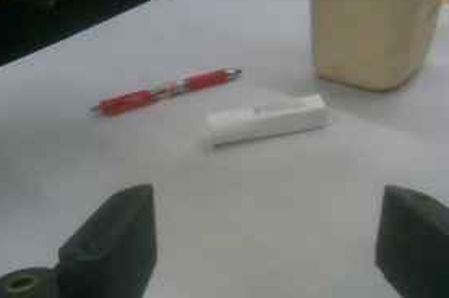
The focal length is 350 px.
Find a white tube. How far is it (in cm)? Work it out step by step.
Position in the image: (265, 117)
Opposite edges: (210, 130), (326, 110)
Span in the image = √((326 − 210)² + (130 − 110)²) = 118 px
True span ≈ 8.7 cm
Distance from the camera = focal length × true span ÷ span in the image = 350 × 8.7 ÷ 118 = 25.8 cm
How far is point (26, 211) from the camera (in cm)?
25.4
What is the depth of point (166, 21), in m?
0.48
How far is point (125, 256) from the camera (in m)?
0.08
